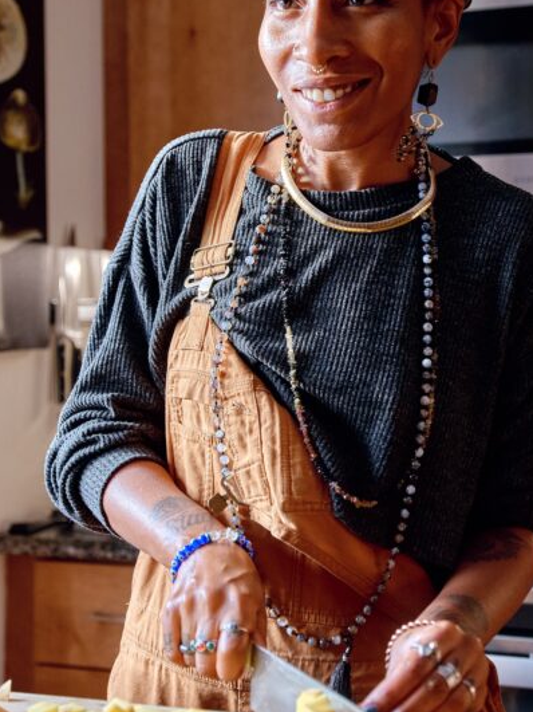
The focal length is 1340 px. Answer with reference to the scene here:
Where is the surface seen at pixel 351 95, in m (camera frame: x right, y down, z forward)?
(0.07, -0.23, 1.17)

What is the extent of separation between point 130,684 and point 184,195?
1.50 ft

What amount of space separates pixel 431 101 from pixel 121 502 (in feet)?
1.58

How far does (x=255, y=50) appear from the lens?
8.52 ft

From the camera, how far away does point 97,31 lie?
2726 millimetres

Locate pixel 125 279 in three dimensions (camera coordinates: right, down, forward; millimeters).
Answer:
(-136, -74, 1294)

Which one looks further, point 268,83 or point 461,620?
point 268,83

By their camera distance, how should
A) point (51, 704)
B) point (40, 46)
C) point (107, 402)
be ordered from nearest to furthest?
point (51, 704) → point (107, 402) → point (40, 46)

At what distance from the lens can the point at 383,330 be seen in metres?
1.21

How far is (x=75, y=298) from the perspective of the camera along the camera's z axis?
105 inches

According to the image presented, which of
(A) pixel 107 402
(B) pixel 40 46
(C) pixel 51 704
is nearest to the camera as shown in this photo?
(C) pixel 51 704

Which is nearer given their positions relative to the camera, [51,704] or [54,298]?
[51,704]

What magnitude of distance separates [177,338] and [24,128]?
1.34 m

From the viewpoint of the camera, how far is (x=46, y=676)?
248 cm

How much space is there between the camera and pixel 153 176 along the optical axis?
4.32 feet

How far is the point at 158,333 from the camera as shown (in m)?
1.26

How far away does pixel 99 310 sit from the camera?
131 centimetres

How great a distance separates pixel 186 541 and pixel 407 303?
30 cm

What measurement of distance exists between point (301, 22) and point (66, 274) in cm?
155

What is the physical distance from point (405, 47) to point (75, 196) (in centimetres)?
159

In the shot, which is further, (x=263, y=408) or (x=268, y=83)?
(x=268, y=83)

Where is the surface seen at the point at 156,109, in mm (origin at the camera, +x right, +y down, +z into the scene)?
(-222, -495, 2684)

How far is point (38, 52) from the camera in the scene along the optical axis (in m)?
2.52
